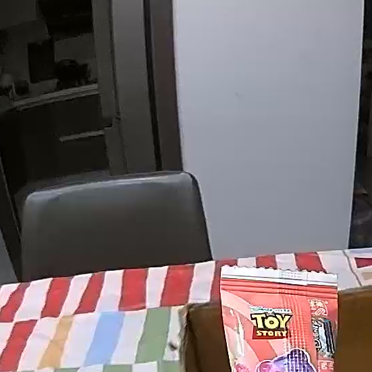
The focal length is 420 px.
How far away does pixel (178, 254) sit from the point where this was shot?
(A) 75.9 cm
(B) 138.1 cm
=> (A) 75.9 cm
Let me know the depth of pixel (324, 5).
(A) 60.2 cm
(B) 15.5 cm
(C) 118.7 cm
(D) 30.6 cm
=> (C) 118.7 cm
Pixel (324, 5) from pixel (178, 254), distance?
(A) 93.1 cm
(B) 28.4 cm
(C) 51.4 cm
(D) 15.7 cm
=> (A) 93.1 cm
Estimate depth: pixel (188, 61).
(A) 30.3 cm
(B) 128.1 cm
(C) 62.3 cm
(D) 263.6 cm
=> (B) 128.1 cm
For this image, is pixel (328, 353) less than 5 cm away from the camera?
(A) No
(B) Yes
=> (A) No
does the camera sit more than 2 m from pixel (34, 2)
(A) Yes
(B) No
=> (A) Yes
